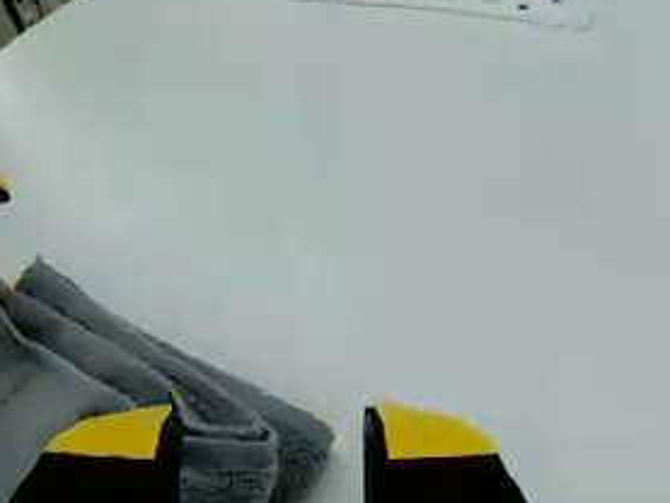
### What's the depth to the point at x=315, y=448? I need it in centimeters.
about 18.3 centimeters

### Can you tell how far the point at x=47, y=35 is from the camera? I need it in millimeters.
about 590 millimeters

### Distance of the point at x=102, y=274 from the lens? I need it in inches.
about 10.9 inches

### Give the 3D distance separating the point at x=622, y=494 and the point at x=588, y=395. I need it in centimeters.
about 4.5 centimeters

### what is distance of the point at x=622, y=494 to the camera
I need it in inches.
about 6.2 inches

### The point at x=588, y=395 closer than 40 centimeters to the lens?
yes

